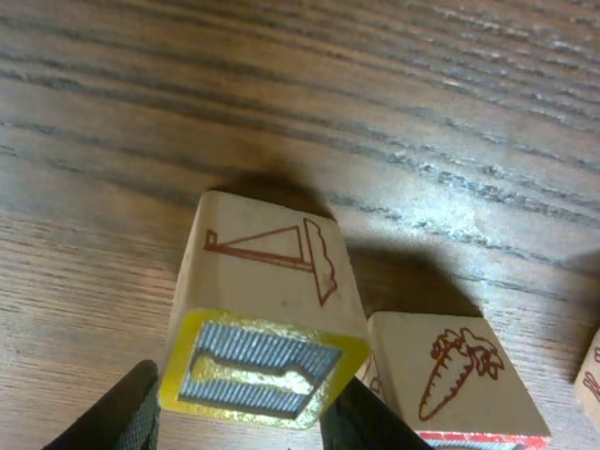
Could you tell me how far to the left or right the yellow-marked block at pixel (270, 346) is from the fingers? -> 0.5 centimeters right
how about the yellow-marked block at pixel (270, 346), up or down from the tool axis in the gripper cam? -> up
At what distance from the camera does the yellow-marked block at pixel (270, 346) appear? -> 6.7 centimeters
